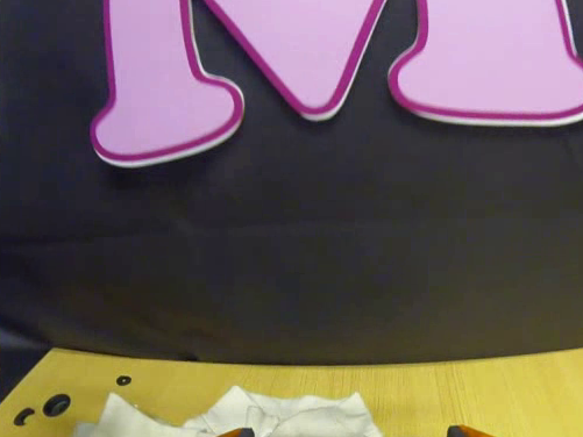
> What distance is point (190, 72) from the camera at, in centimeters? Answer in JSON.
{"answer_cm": 22.6}
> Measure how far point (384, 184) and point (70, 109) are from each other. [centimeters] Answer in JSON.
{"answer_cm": 26.1}
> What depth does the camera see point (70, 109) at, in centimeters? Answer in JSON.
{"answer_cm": 25.6}
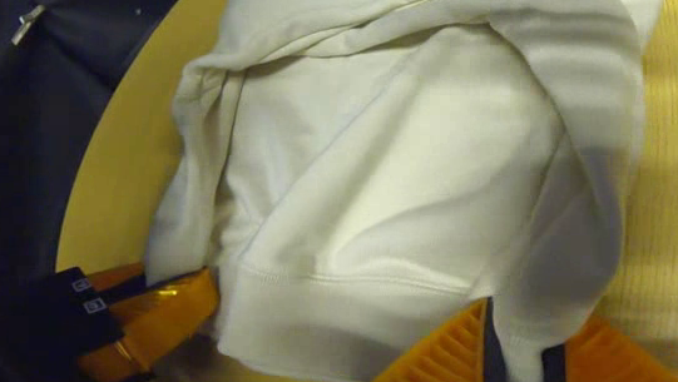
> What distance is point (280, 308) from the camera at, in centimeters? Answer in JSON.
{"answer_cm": 19.7}
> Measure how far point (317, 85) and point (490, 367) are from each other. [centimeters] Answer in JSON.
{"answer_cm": 21.8}
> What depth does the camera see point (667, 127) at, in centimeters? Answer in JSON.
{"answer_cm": 12.9}
